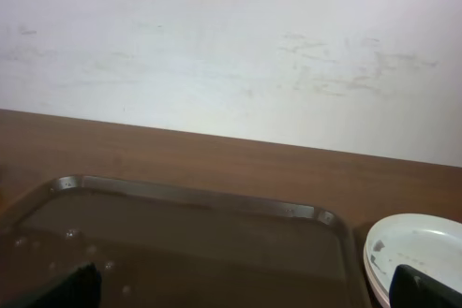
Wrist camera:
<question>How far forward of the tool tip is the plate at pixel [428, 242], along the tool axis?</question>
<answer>Approximately 21.9 cm.</answer>
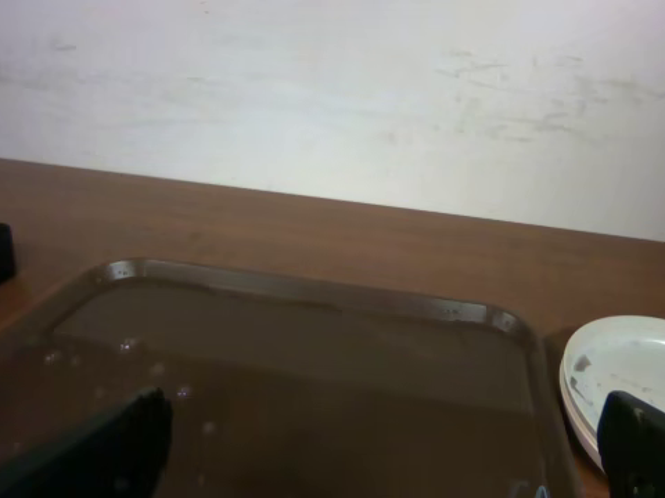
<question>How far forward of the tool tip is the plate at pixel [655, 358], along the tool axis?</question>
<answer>Approximately 21.9 cm.</answer>
